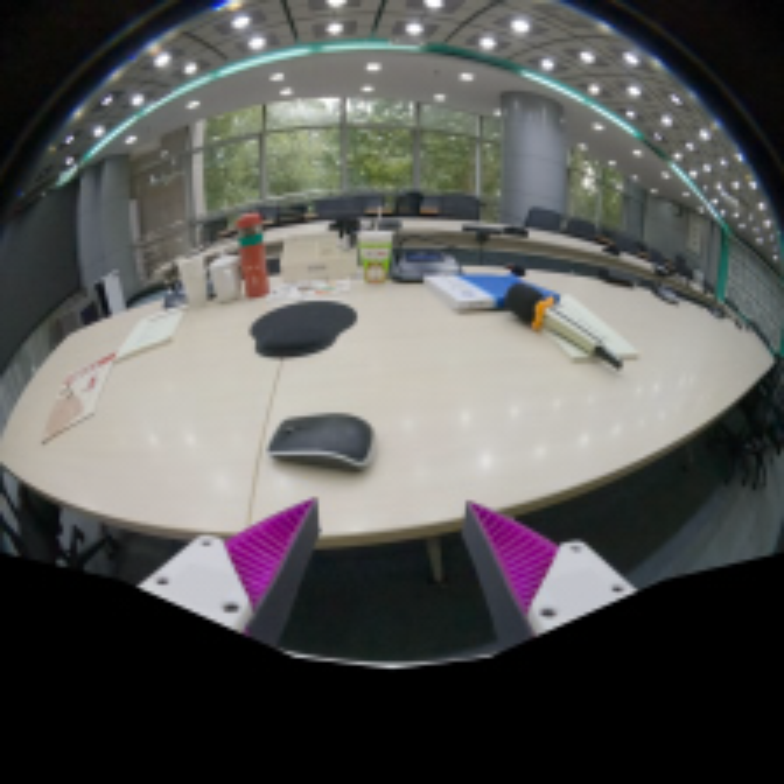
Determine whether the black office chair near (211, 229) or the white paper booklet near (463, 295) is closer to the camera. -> The white paper booklet
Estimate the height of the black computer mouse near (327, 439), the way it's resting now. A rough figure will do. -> 3 cm
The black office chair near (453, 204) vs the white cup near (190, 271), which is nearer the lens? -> The white cup
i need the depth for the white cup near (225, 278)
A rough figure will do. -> 65 cm
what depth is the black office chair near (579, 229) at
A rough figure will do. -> 320 cm
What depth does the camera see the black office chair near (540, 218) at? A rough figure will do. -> 300 cm
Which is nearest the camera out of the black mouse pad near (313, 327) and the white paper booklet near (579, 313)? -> The black mouse pad
